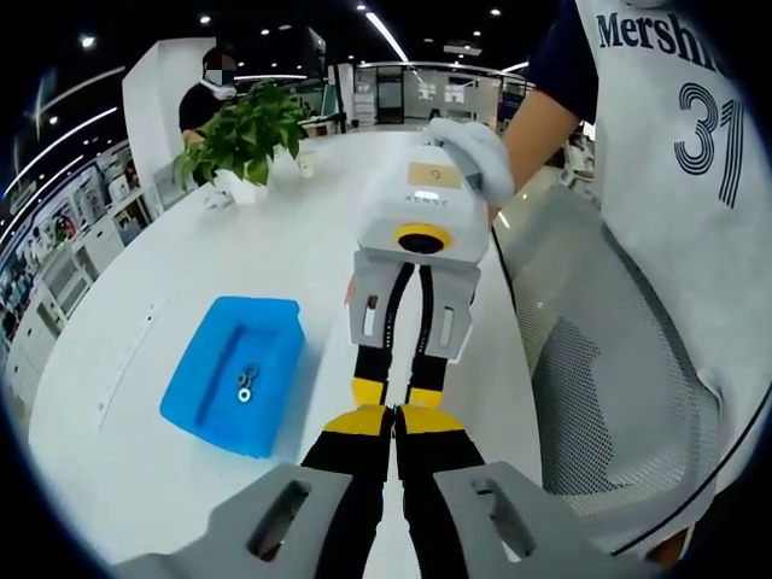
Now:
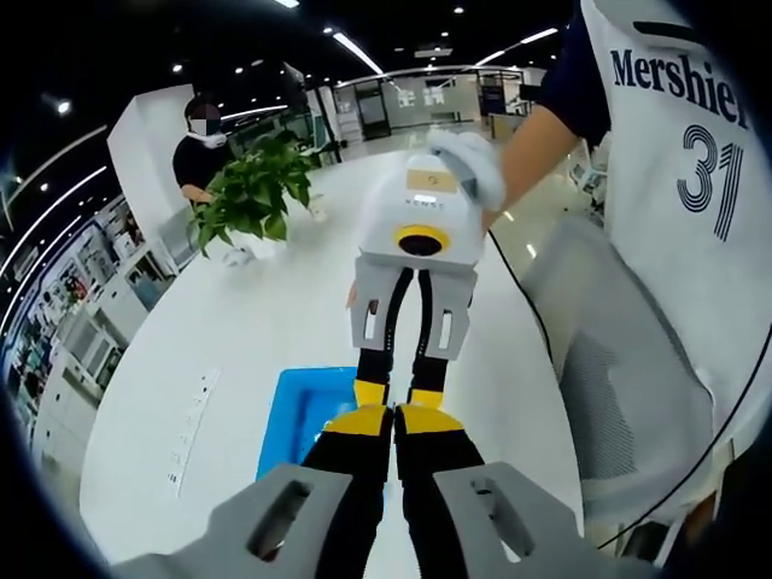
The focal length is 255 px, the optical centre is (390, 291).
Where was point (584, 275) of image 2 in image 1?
[572, 254]
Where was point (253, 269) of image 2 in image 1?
[230, 212]
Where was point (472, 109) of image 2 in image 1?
[489, 113]
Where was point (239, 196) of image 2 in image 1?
[228, 133]
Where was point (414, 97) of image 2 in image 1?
[434, 91]
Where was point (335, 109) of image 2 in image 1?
[354, 88]
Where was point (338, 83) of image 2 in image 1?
[361, 63]
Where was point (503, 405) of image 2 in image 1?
[457, 380]
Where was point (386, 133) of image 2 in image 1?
[399, 120]
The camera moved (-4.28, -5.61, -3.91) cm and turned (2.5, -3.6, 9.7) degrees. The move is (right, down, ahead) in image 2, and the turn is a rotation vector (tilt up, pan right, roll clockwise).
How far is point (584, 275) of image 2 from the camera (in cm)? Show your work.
Same point in image 1: (572, 254)
Lens distortion: too large to triangulate
Depth by eye ~ 30.4 cm
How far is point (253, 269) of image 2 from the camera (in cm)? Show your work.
Same point in image 1: (230, 212)
Lens distortion: too large to triangulate
Depth by eye ~ 66.8 cm
